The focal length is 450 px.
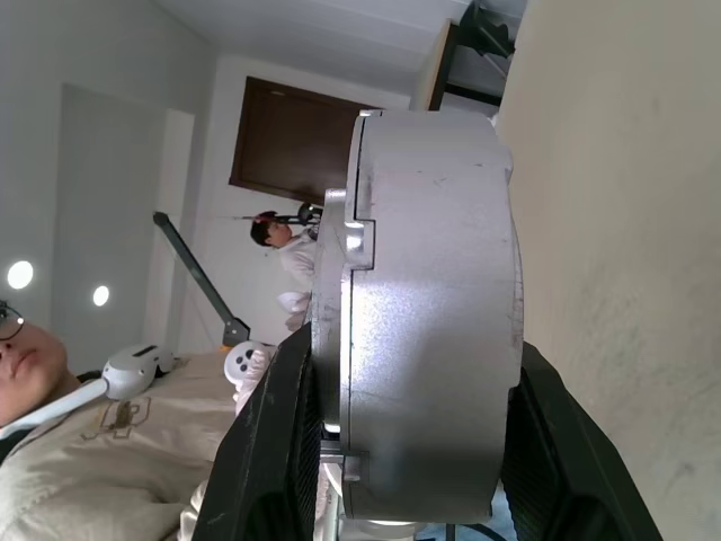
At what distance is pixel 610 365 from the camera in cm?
26.3

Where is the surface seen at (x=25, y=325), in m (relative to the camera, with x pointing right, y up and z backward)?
(-0.481, -0.078, -0.644)

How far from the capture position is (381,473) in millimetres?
74

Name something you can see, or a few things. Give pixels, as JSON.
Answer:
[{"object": "lid", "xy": [334, 339]}]

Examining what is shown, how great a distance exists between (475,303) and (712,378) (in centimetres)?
18.7

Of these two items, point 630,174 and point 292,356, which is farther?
point 630,174

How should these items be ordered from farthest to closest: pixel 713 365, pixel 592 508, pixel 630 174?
pixel 630 174, pixel 713 365, pixel 592 508

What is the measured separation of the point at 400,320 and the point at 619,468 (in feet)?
0.12

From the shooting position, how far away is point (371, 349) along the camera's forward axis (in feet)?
0.23

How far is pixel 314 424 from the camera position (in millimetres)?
81

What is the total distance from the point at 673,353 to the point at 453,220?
0.676 ft

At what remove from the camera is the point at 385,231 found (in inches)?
2.90

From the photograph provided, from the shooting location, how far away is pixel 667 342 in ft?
0.73

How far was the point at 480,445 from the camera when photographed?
0.231ft

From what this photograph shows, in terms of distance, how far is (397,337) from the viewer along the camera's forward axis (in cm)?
7.0

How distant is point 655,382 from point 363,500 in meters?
0.21

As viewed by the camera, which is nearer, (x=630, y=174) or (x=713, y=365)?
(x=713, y=365)

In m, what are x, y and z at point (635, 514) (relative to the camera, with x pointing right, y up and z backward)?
(0.039, -0.033, -0.060)
